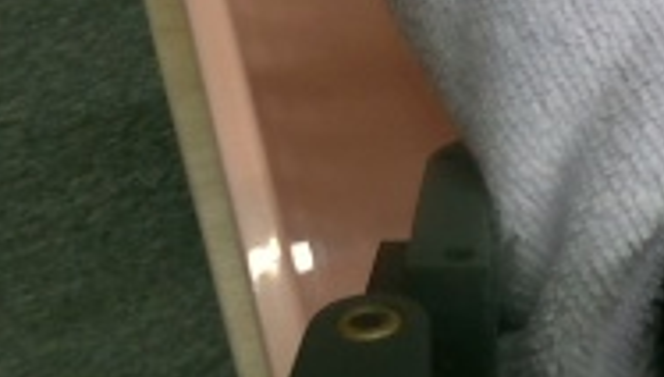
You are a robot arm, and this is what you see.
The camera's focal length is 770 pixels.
Which sits closer to the camera, the spot at (211, 353) or the spot at (637, 133), in this frame? Reply in plain English. Looking at the spot at (211, 353) and the spot at (637, 133), the camera sits closer to the spot at (637, 133).
I want to know how far the spot at (598, 183) is from the camera. [m] Reply in plain English. From the viewpoint of this photo, the spot at (598, 183) is 0.081m away.
depth of the spot at (268, 58)
[m] Reply in plain English. The camera is separated from the spot at (268, 58) by 0.210m.
